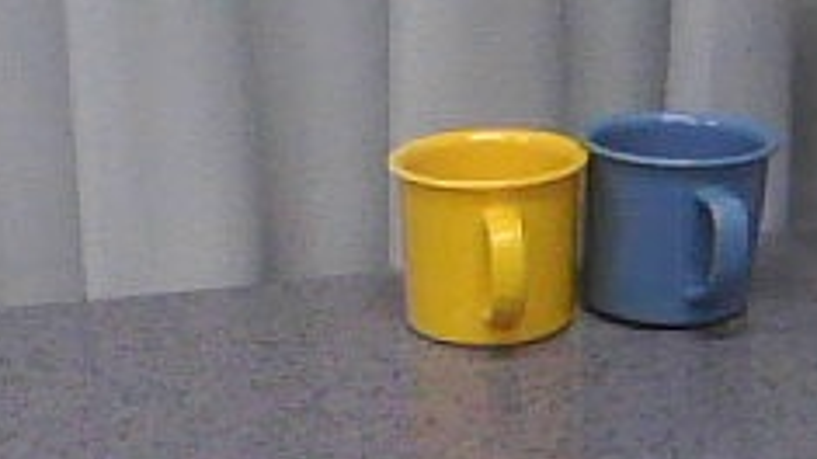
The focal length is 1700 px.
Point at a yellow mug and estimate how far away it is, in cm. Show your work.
Location: (488, 192)
Edge pixels: (405, 236), (578, 236)
Size in the image = 578 - 405 = 173 px
Physical size ≈ 6.6 cm
Distance from the camera = focal length × physical size / size in the image = 1700 × 6.6 / 173 = 64.9 cm
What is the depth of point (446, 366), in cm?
64.8
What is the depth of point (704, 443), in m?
0.57
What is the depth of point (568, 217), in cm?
64.7
